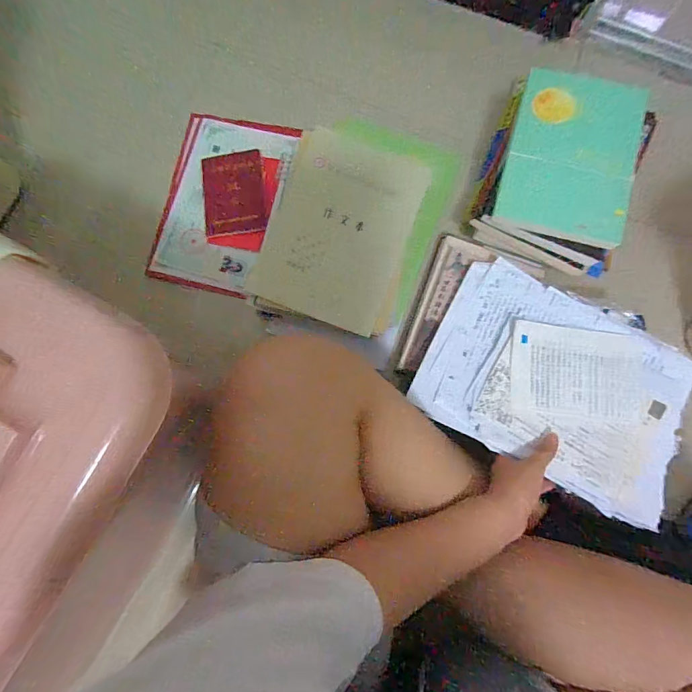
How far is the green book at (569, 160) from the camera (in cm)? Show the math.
Endpoints: (591, 75), (554, 236)
Physical size: about 19.7 cm
Size in pixels = sqrt((591 - 554)^2 + (236 - 75)^2) = 165 px
Focal length: about 380 px
Distance from the camera = focal length * physical size / size in pixels = 380 * 19.7 / 165 = 45.4 cm
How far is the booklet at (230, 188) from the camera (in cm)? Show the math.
Endpoints: (234, 152), (234, 234)
Physical size: about 12.7 cm
Size in pixels = 234 - 152 = 82 px
Distance from the camera = focal length * physical size / size in pixels = 380 * 12.7 / 82 = 58.9 cm
